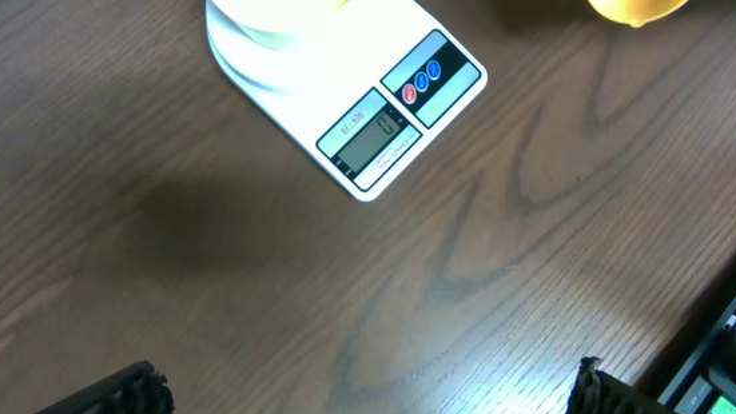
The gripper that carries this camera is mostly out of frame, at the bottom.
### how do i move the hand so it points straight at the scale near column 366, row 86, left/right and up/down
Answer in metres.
0.00 metres to the left, 0.03 metres up

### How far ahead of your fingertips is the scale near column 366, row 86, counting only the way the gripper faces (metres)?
0.29 metres

